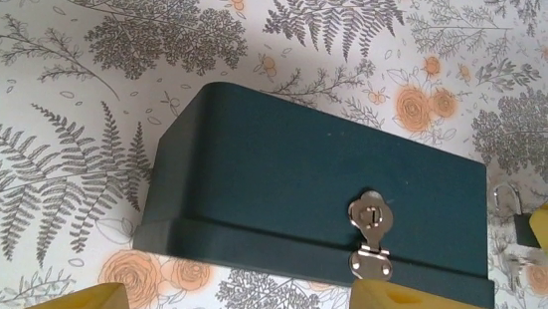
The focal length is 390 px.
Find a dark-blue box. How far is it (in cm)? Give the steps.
Pixel: (260, 174)
Edges: (312, 279), (341, 119)
Apparent size = √((341 − 312)² + (279 − 119)²) = 163 px
Physical size ≈ 7.3 cm
Distance from the camera = focal length × physical size ÷ apparent size = 390 × 7.3 ÷ 163 = 17.5 cm
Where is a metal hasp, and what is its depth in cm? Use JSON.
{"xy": [370, 212], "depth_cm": 17.4}
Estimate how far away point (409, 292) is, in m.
0.082
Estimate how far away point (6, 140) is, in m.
0.242
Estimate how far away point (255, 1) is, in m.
0.323
